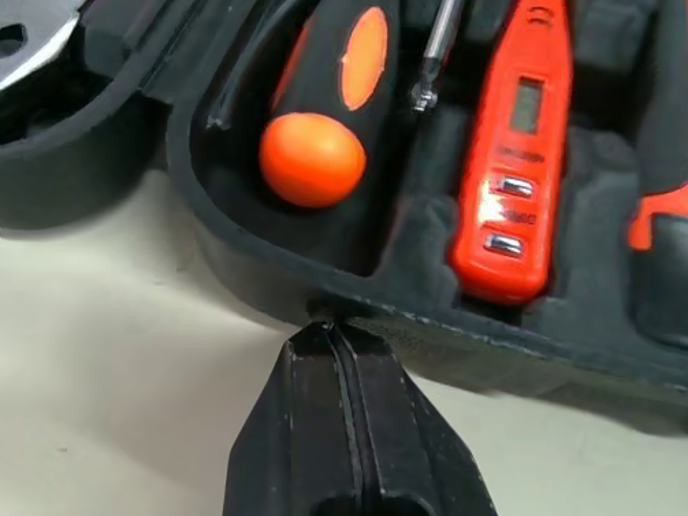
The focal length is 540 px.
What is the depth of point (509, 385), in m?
0.101
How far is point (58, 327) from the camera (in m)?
0.103
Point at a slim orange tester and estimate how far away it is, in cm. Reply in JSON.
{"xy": [513, 148], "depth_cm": 10.4}
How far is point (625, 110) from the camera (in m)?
0.122
